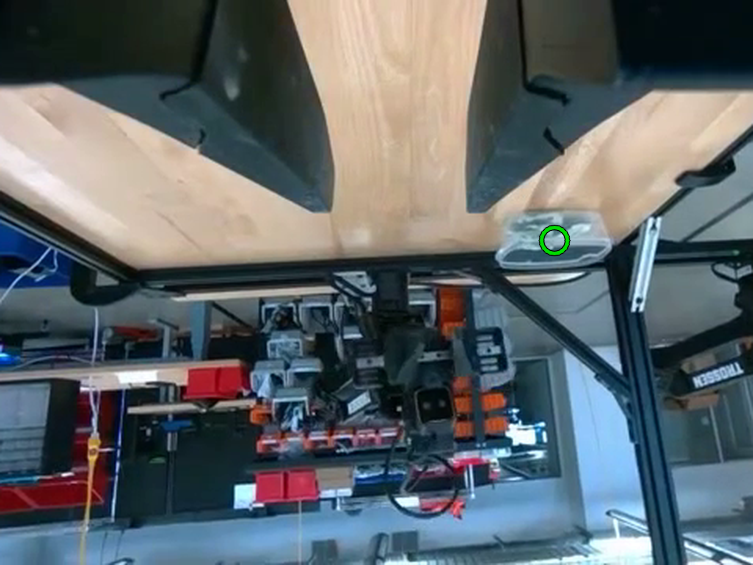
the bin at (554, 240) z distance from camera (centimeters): 64.6
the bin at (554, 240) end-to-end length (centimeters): 13.5
